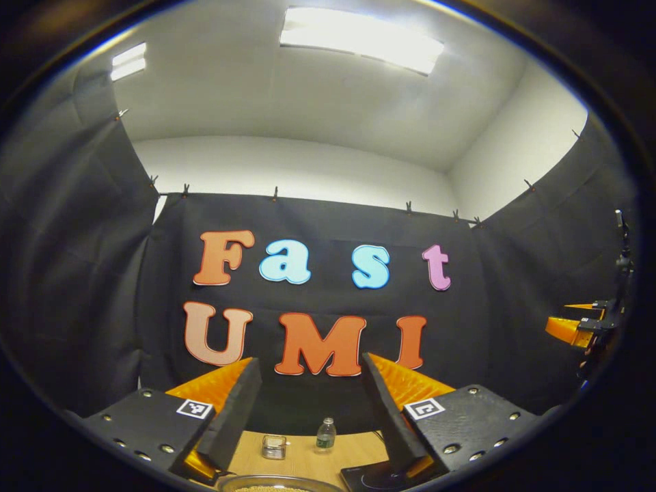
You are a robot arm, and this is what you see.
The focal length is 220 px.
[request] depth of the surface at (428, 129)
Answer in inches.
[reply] roughly 60 inches
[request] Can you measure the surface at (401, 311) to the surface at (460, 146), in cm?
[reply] roughly 188 centimetres
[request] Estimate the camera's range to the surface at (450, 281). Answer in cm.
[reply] roughly 76 centimetres
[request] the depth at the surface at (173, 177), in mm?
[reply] roughly 1280 millimetres
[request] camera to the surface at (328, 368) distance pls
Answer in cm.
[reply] roughly 60 centimetres
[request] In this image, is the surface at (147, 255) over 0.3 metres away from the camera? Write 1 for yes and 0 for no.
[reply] 1
